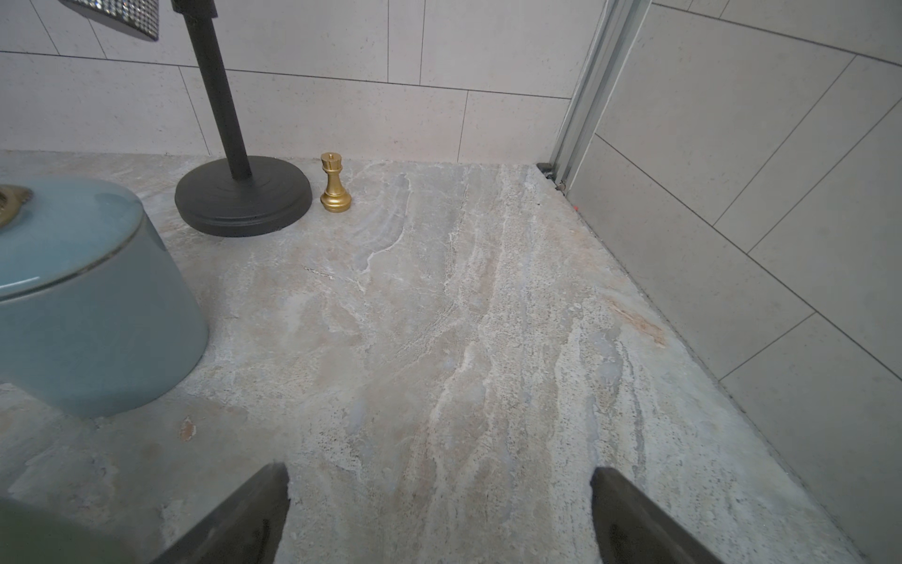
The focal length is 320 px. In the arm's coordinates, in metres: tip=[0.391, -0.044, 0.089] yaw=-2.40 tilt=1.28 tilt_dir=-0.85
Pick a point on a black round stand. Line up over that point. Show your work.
Black round stand: at (243, 195)
Where the gripper would land: (424, 540)
Error right in the image: about -0.176 m
Error up in the image: about 0.231 m
Image right, in the arm's axes = (cos(yaw), sin(yaw)) = (cos(-2.40), sin(-2.40)) = (-0.737, -0.675)
Image up, in the arm's axes = (-sin(yaw), cos(yaw)) = (0.675, -0.737)
Move = error right * image right + error up * image up = -0.176 * (-0.737, -0.675) + 0.231 * (0.675, -0.737) = (0.286, -0.051) m
Target = tip + move = (0.391, -0.044) + (0.286, -0.051) = (0.677, -0.095) m
Distance to move = sqrt(0.286^2 + (-0.051)^2) = 0.291 m
Lined up to begin with (within 0.02 m)? 0.291 >= 0.02, so no
